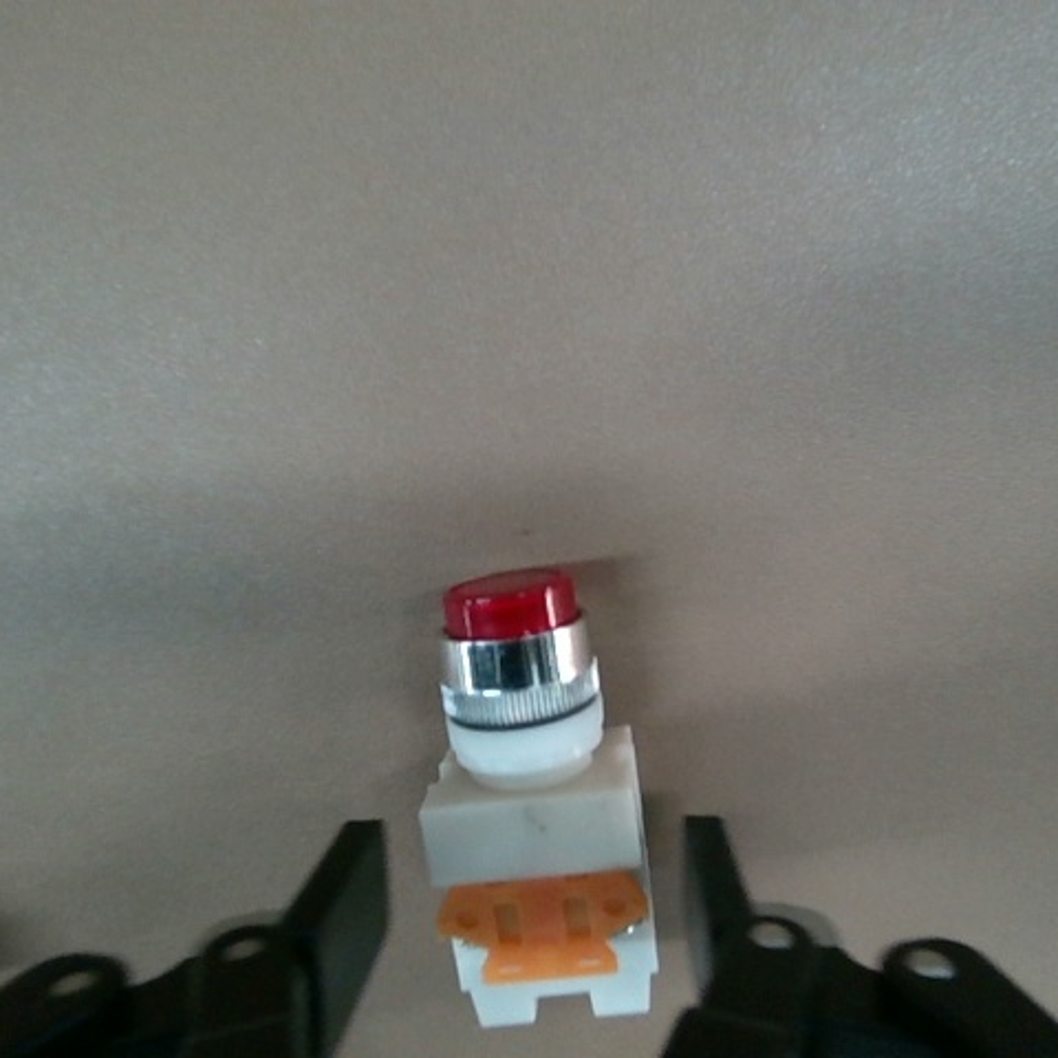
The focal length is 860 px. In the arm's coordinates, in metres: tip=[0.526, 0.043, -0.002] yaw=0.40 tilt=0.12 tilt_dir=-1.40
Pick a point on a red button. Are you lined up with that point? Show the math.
Red button: pixel (521, 750)
Where the gripper would land: (535, 861)
Gap right in the picture ≈ 0.000 m
Gap up in the picture ≈ 0.029 m
Picture right, in the arm's axes = (cos(yaw), sin(yaw)) = (cos(0.40), sin(0.40)) = (0.921, 0.389)
Picture up, in the arm's axes = (-sin(yaw), cos(yaw)) = (-0.389, 0.921)
Move = gap right * picture right + gap up * picture up = 0.000 * (0.921, 0.389) + 0.029 * (-0.389, 0.921) = (-0.011, 0.027) m
New position = tip + move = (0.526, 0.043) + (-0.011, 0.027) = (0.515, 0.070) m
Distance to move = sqrt((-0.011)^2 + 0.027^2) = 0.029 m
Lined up (within 0.02 m)? 0.029 >= 0.02, so no
